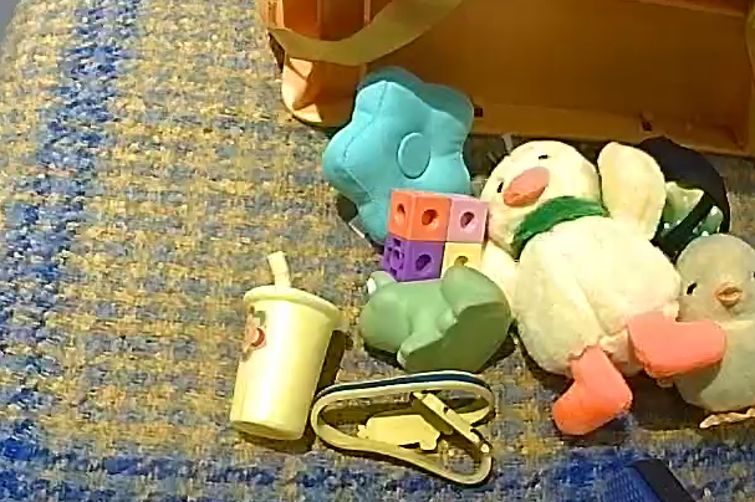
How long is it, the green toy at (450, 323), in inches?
approximately 2.5 inches
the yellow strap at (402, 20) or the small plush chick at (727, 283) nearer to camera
the small plush chick
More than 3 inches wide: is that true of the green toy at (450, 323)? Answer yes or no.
no
